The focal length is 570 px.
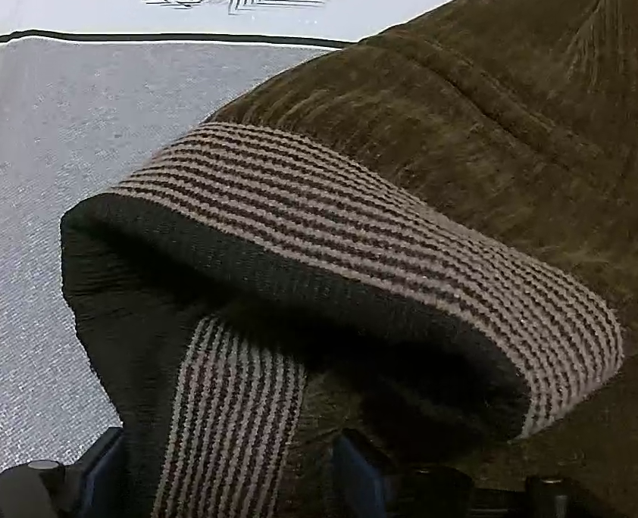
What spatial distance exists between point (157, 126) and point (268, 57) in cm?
5.7

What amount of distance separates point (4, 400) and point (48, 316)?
0.107 feet

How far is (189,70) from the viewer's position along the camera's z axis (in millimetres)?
223

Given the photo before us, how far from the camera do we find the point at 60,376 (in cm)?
16.6

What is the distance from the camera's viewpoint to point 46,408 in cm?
16.1

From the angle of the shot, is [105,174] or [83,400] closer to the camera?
[83,400]

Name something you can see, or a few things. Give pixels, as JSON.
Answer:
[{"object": "striped waistband", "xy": [221, 465]}]

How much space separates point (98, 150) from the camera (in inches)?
8.03

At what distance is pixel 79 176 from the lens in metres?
0.199

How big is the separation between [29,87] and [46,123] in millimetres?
26

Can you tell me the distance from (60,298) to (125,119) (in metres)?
0.078

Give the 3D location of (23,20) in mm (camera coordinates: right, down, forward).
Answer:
(-143, -124, 237)

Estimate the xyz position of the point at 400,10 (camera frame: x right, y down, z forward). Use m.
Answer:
(0.041, -0.117, 0.247)

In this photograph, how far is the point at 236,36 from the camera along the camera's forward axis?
23.3 cm

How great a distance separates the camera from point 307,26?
238 mm

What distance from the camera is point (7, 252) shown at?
0.184 metres
